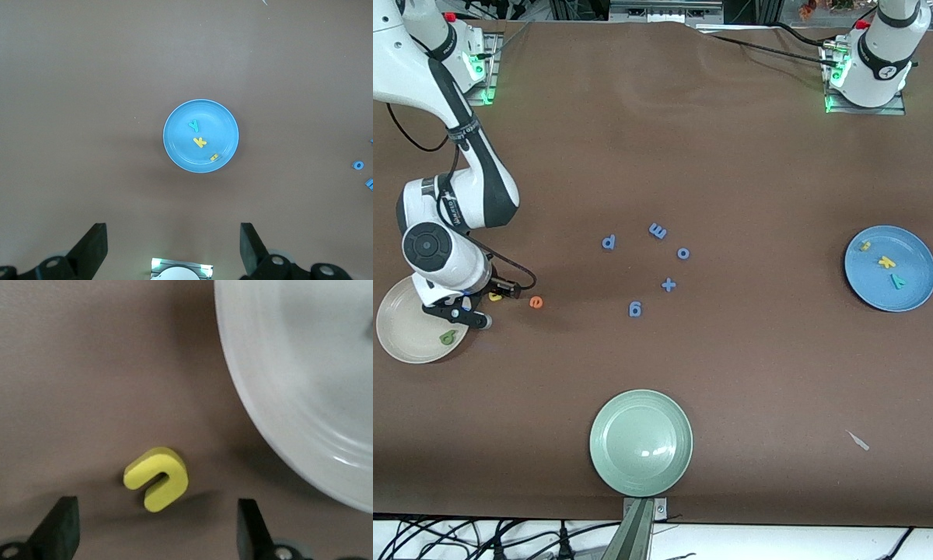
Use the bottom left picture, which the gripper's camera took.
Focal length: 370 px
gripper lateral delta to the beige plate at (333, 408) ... Right 7 cm.
